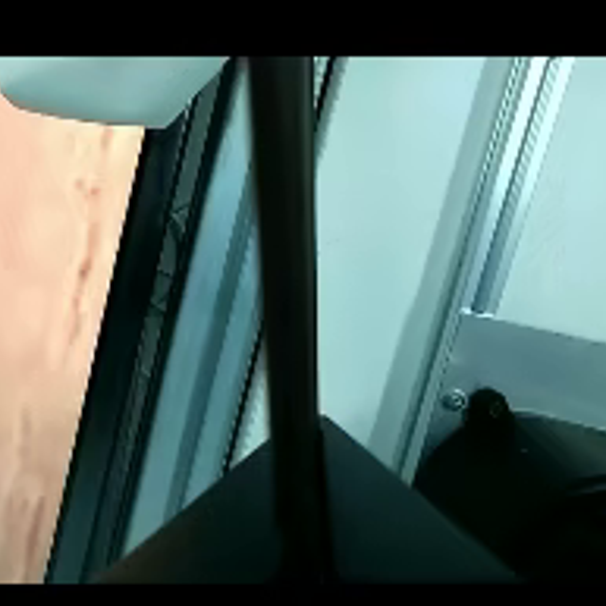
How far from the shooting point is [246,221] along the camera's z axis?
1.048 ft

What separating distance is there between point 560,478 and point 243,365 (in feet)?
0.45

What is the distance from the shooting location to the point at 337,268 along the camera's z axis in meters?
0.33

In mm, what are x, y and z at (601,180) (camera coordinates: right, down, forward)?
(138, -57, 354)

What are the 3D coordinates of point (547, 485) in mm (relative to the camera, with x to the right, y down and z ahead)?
(94, 70, 287)

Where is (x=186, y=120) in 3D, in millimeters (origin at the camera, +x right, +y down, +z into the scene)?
(-47, -73, 306)

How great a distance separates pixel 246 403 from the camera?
0.34m

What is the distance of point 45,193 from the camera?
297 millimetres

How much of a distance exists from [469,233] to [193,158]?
4.95 inches

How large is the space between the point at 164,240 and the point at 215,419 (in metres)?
0.08

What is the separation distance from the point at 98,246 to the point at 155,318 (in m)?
0.04

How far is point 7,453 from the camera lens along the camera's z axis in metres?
0.31

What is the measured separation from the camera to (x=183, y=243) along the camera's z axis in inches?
12.40

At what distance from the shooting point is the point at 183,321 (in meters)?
0.32

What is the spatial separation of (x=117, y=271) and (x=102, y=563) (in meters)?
0.14

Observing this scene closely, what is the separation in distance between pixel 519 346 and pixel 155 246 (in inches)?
6.71

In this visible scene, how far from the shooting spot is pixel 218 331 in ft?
1.06

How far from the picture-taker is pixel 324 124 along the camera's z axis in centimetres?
31.9
